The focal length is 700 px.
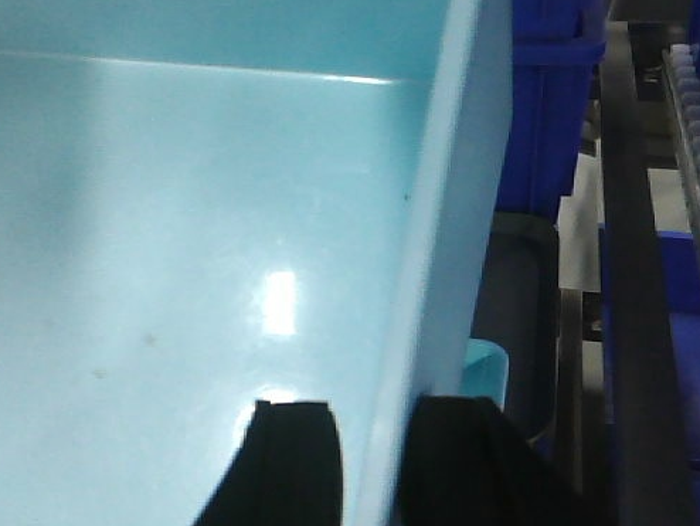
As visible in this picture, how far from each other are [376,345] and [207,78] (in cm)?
10.3

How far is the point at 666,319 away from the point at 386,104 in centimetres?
36.4

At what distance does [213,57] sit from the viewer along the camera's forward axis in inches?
8.91

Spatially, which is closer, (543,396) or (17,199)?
(17,199)

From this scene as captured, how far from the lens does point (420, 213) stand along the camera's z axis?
117 mm

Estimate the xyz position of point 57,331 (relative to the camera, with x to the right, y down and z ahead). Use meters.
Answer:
(-0.089, 0.021, 0.217)

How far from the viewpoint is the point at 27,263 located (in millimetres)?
224

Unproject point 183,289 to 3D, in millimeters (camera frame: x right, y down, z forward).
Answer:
(-50, 8, 214)

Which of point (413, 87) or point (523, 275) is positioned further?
point (523, 275)

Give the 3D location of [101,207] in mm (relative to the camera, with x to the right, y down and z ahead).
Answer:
(-78, -17, 223)

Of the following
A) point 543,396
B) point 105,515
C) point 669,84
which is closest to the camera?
point 105,515

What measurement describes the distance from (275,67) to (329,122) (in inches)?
1.02

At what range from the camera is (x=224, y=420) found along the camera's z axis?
8.04 inches

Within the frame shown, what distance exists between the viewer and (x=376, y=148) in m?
0.220

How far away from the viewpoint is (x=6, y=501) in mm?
207

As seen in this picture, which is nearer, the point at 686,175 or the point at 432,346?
the point at 432,346

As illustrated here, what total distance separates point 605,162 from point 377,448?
565mm

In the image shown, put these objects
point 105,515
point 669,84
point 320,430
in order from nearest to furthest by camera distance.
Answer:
point 320,430 < point 105,515 < point 669,84

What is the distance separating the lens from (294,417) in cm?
10.3

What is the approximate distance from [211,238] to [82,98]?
0.222 ft

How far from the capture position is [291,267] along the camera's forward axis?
21.3 cm

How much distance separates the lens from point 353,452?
196 mm

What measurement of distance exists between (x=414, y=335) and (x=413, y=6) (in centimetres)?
13.2
